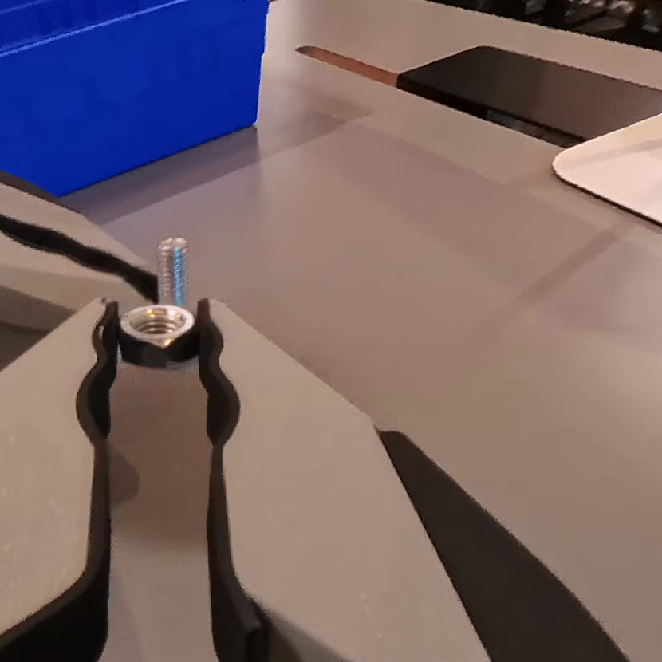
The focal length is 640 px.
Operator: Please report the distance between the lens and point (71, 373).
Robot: Point (71, 373) lies at roughly 99 millimetres from the camera.
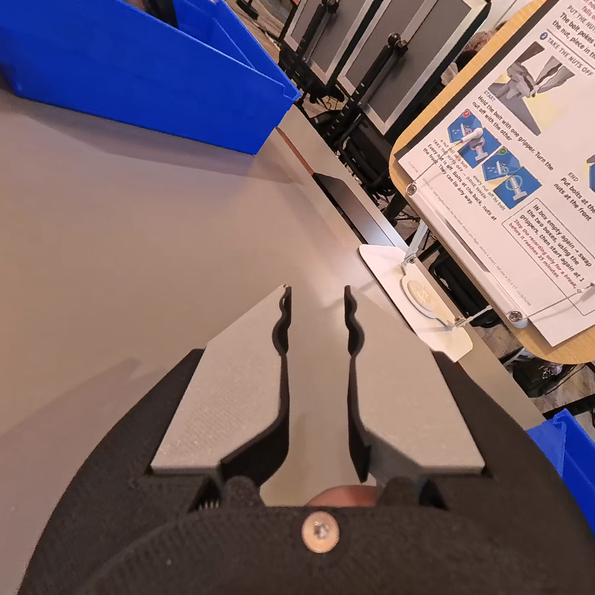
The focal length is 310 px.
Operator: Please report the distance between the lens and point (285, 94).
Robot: Point (285, 94) lies at roughly 435 millimetres from the camera.
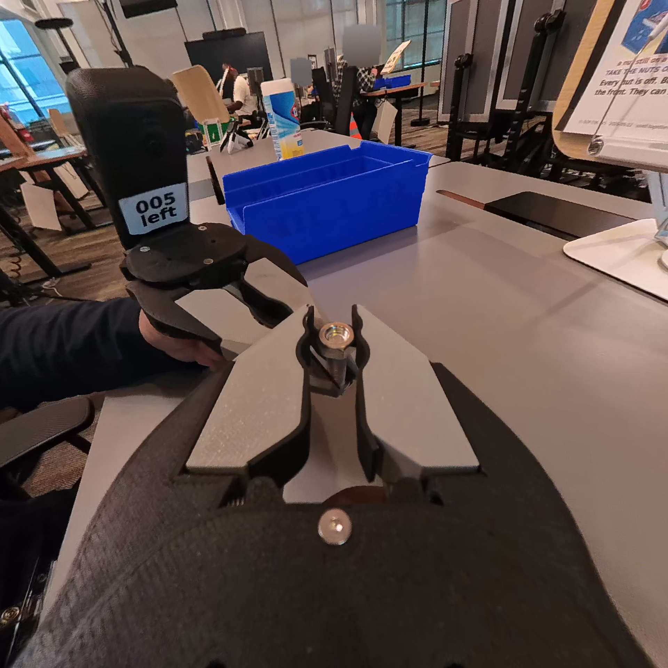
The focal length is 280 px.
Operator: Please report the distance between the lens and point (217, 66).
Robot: Point (217, 66) lies at roughly 4852 millimetres from the camera.
